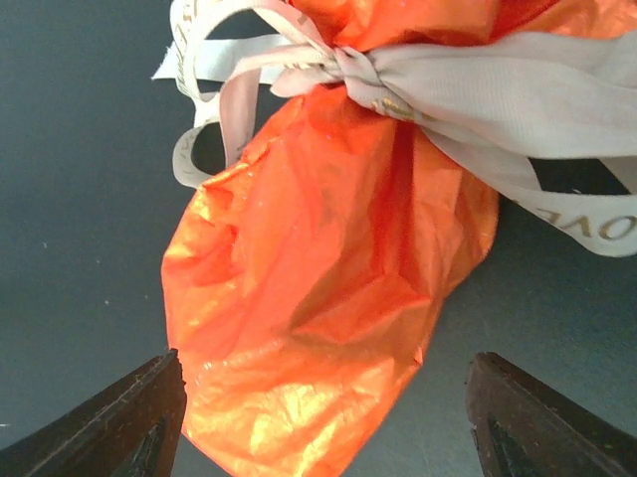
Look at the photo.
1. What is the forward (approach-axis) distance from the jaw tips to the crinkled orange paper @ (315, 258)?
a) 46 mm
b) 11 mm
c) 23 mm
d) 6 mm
c) 23 mm
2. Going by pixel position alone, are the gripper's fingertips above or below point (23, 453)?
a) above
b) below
a) above
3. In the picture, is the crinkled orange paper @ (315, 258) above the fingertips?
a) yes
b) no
a) yes
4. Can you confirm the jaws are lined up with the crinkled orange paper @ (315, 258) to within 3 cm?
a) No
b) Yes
b) Yes
